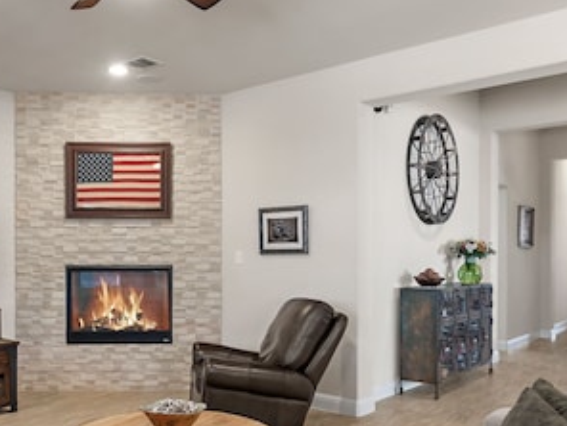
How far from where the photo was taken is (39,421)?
4059 mm

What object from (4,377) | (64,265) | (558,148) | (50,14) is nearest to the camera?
(50,14)

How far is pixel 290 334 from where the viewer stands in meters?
4.25

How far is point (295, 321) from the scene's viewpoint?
4.33 meters

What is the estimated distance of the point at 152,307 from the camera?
5.29 meters

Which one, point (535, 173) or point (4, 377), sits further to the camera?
point (535, 173)

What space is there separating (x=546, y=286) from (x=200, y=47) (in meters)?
6.90

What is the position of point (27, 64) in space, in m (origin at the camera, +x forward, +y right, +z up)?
(4.38, -1.96, 1.14)

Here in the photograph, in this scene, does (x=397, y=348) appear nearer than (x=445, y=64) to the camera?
No

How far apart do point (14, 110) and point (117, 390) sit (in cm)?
270

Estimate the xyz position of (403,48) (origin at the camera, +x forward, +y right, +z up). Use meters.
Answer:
(4.56, 0.81, 1.15)

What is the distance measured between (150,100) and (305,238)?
1.92 metres

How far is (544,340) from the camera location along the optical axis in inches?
345

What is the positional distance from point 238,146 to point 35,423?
292 centimetres

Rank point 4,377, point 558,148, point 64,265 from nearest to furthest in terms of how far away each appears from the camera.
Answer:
point 4,377 < point 64,265 < point 558,148

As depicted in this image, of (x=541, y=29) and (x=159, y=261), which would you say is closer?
(x=541, y=29)

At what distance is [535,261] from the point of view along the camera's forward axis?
9059 millimetres

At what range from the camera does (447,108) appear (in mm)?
6497

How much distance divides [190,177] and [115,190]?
698mm

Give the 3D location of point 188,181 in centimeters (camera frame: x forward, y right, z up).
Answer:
(543, -89, 28)

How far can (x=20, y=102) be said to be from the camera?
16.8ft

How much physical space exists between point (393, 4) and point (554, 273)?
22.9ft

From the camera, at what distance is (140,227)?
17.4 feet
